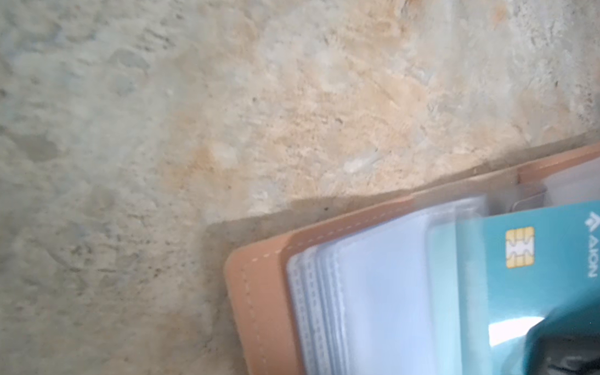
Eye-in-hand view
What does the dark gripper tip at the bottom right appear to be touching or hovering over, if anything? The teal card
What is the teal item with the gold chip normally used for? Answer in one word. Payment
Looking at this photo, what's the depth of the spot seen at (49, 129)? ~0.074 meters
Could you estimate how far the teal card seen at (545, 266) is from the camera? ~0.100 meters
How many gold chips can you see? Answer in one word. One
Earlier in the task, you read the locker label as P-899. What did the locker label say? The locker label said P-899.
